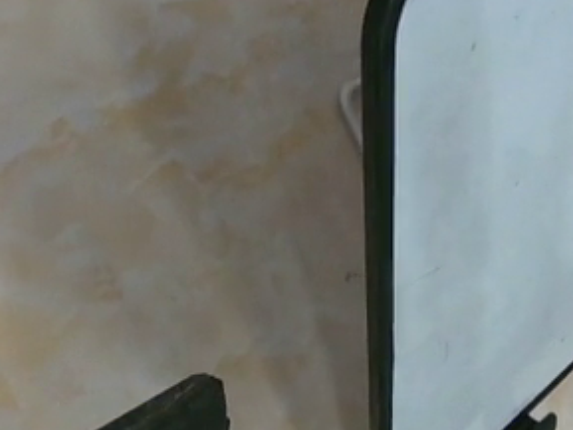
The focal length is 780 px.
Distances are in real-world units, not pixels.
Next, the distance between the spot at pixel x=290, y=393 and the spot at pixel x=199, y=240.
64 millimetres.
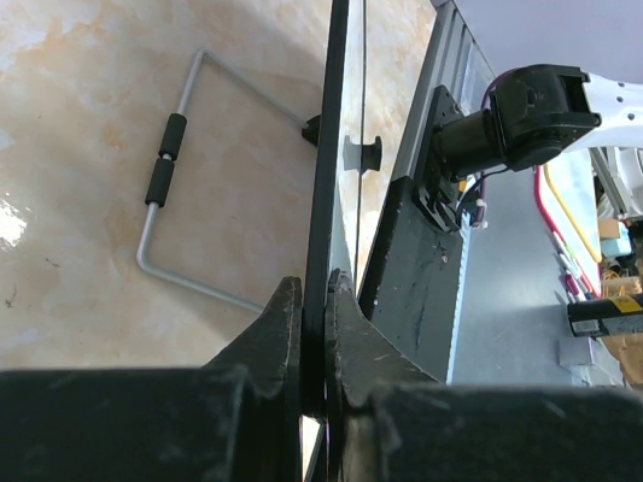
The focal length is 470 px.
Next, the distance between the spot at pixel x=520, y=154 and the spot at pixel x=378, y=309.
215 millimetres.
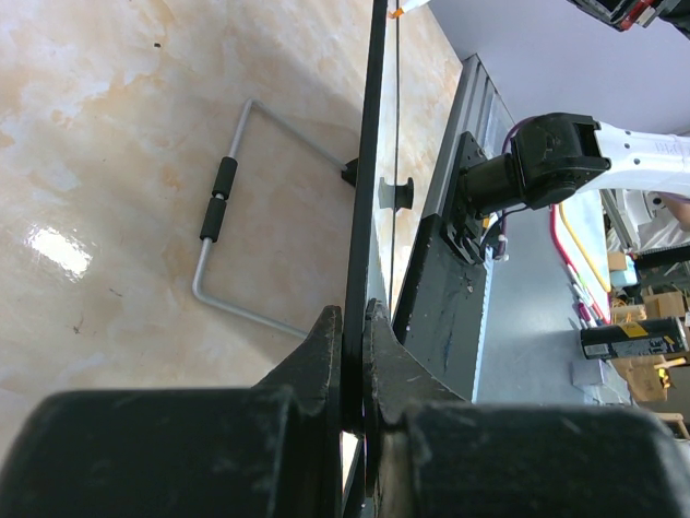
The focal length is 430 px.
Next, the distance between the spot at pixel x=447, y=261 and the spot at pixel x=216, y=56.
296 millimetres.
